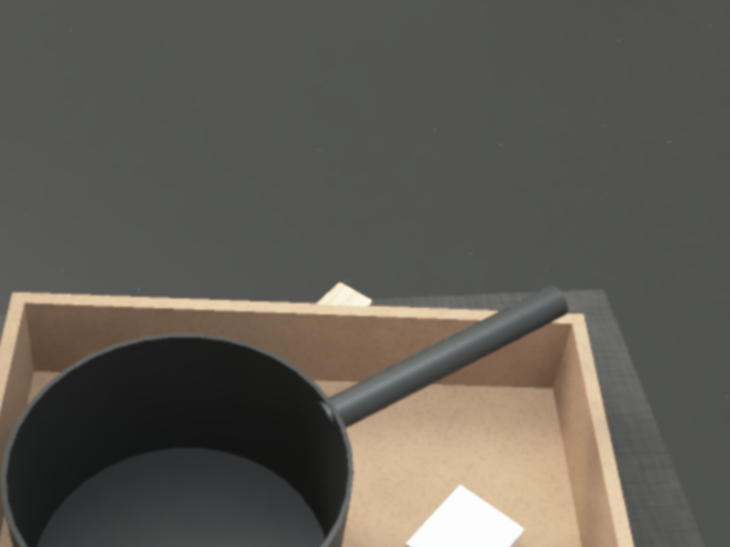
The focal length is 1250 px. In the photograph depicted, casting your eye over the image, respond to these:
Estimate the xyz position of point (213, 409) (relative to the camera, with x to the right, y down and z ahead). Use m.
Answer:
(-0.101, 0.091, 0.836)

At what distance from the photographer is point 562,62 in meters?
2.318

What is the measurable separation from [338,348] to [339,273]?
974 millimetres

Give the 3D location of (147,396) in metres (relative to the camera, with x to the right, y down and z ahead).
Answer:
(-0.142, 0.080, 0.820)

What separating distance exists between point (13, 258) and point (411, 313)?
3.607 feet

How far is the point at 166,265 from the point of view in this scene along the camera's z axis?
1850mm

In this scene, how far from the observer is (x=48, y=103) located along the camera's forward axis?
2095 millimetres

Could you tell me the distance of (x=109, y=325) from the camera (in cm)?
87.4

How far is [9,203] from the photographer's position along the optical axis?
191.5 centimetres

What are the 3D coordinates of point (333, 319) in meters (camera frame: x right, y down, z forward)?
(-0.022, 0.032, 0.877)

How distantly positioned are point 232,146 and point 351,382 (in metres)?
1.189

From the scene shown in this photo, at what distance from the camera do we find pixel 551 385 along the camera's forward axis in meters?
0.936

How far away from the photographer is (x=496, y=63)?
7.531 feet

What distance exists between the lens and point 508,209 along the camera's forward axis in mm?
2010

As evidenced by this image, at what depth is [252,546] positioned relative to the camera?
2.672 ft
